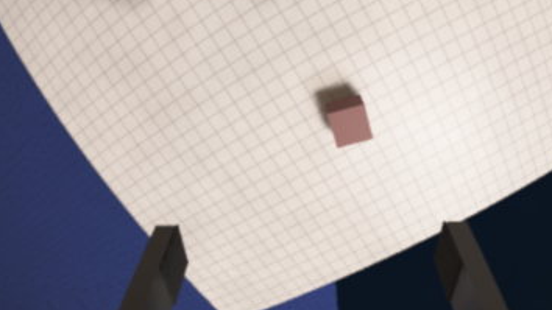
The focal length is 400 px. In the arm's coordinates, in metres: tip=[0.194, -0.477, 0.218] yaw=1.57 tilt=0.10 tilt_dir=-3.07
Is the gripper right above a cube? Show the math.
Cube: pixel (348, 120)
Where the gripper would land: (310, 86)
Error right in the image ≈ 0.031 m
Error up in the image ≈ -0.021 m
Image right, in the arm's axes = (cos(yaw), sin(yaw)) = (cos(1.57), sin(1.57)) = (0.001, 1.000)
Image up, in the arm's axes = (-sin(yaw), cos(yaw)) = (-1.000, 0.001)
Move = error right * image right + error up * image up = 0.031 * (0.001, 1.000) + (-0.021) * (-1.000, 0.001) = (0.021, 0.031) m
Goal = tip + move = (0.194, -0.477) + (0.021, 0.031) = (0.215, -0.446) m
Length of the move = sqrt(0.021^2 + 0.031^2) = 0.037 m
Lined up (within 0.02 m)? 0.037 >= 0.02, so no
